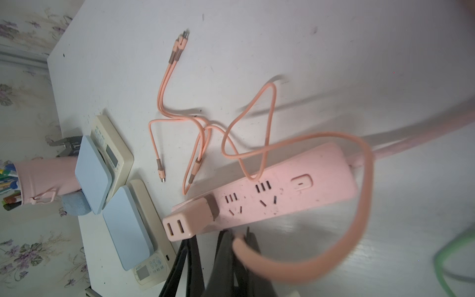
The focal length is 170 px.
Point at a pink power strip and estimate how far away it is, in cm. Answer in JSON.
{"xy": [310, 181], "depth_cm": 14.1}
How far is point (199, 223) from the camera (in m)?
0.17
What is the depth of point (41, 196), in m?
0.38
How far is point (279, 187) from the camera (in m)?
0.16
